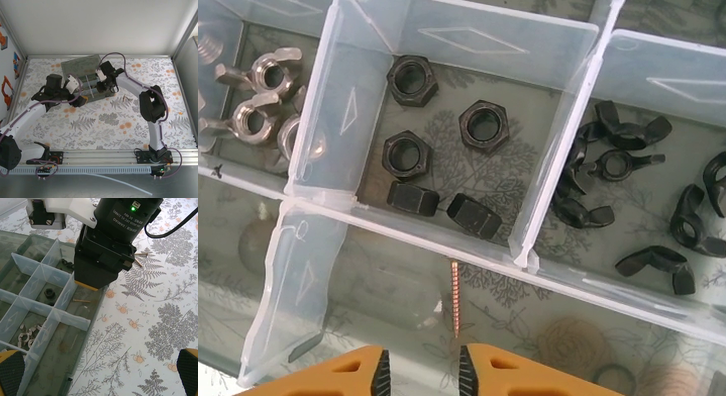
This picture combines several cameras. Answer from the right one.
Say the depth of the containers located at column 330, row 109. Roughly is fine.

127 millimetres.

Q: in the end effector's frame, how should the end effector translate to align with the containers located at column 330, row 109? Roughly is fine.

Left by 30 millimetres, up by 47 millimetres.

